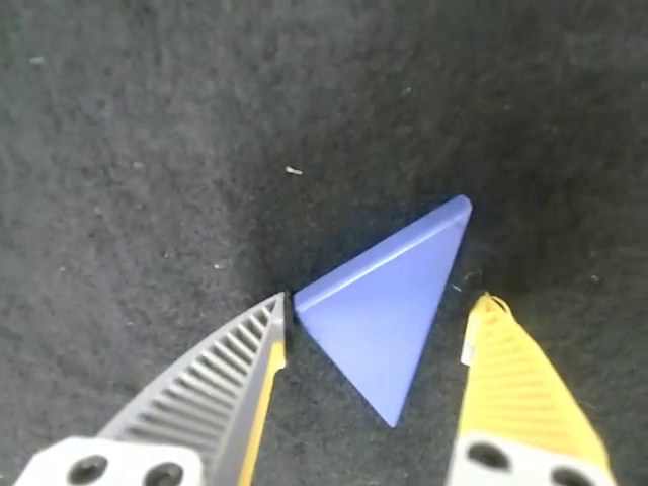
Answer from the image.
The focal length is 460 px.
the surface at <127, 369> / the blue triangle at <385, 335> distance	69 millimetres
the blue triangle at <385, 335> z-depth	113 millimetres
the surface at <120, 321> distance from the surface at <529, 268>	102 millimetres
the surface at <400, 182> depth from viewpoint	102 millimetres
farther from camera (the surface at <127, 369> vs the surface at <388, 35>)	the surface at <127, 369>
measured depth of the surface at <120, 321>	117 millimetres
